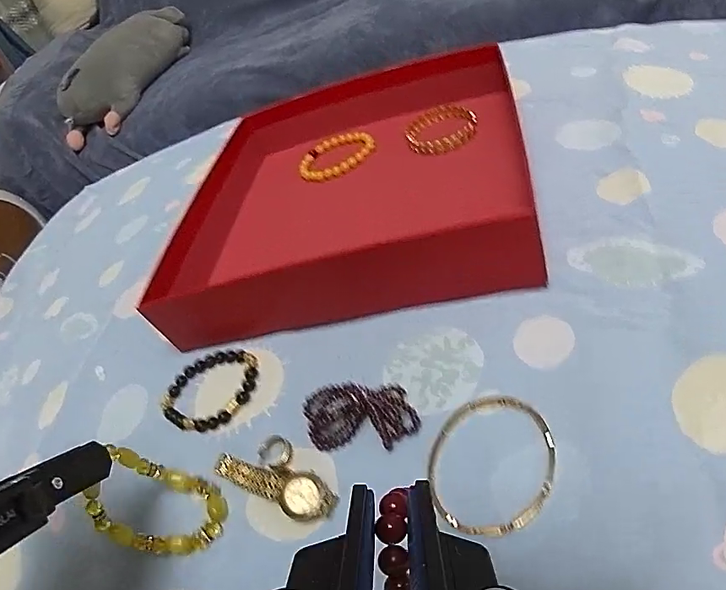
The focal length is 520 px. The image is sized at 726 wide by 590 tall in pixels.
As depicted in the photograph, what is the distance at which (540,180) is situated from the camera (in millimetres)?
317

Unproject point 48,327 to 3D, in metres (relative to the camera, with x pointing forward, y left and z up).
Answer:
(0.468, 0.322, -0.021)

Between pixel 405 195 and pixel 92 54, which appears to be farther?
pixel 92 54

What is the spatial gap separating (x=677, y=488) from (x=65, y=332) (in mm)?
493

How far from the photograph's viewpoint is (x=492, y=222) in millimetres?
230

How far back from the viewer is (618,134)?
1.061 ft

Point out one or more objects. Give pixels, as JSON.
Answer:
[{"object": "yellow bracelet", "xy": [176, 479]}, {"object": "dark red bead bracelet", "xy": [393, 531]}]

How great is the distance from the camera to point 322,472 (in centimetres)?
23.4

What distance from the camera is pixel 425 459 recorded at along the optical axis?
0.22 m

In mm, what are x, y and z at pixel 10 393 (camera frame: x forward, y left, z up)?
(418, 343, -81)

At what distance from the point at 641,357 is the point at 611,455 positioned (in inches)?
1.97

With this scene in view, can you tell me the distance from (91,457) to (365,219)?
0.23 m

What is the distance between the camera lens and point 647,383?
199 mm

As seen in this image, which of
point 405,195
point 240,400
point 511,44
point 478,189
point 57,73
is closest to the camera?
point 240,400

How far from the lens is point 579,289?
24.7 cm

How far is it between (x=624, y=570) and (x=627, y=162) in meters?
0.25

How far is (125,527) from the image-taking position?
0.838 feet

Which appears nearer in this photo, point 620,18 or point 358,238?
point 358,238
